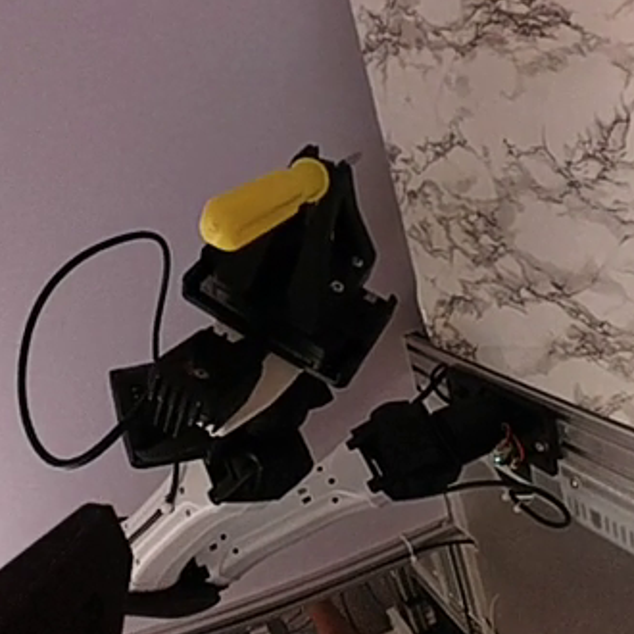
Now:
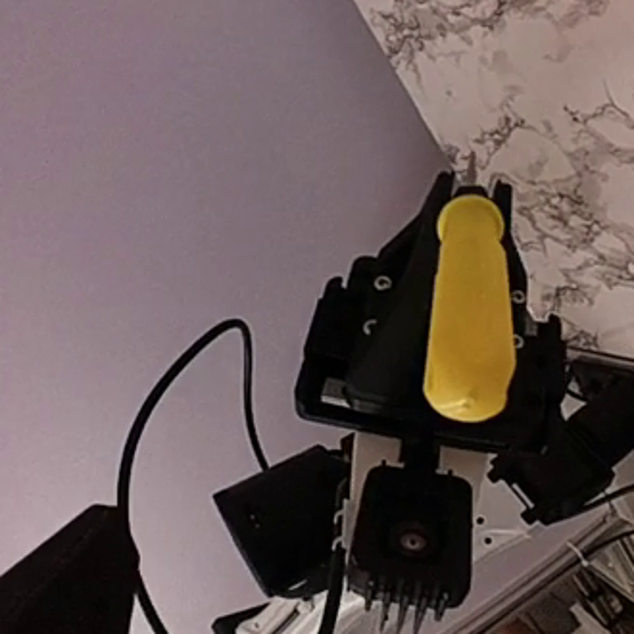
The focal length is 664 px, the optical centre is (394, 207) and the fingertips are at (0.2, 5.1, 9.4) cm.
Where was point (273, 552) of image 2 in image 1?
[142, 423]
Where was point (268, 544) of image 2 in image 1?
[140, 416]
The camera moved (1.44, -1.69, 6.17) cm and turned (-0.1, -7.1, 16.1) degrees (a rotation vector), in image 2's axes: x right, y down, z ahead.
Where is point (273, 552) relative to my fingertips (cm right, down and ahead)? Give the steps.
Match in image 1: (142, 423)
Lens distortion: too large to triangulate
Depth ≈ 25.6 cm
Right of the camera ≈ -5.2 cm
Down from the camera ≈ 14.8 cm
Offset = (right, down, depth) - fingertips = (-5.2, 14.8, 25.6) - (0.2, 5.1, 9.4) = (-5.4, 9.7, 16.2) cm
Is that point where the fingertips would close? no
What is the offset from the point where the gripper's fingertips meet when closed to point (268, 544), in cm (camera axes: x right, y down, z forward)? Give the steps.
Match in image 1: (140, 416)
Lens distortion: too large to triangulate
Depth ≈ 25.6 cm
Right of the camera ≈ -5.4 cm
Down from the camera ≈ 14.4 cm
Offset = (right, down, depth) - fingertips = (-5.4, 14.4, 25.6) - (0.2, 5.1, 9.4) = (-5.6, 9.3, 16.2) cm
Is that point where the fingertips would close? no
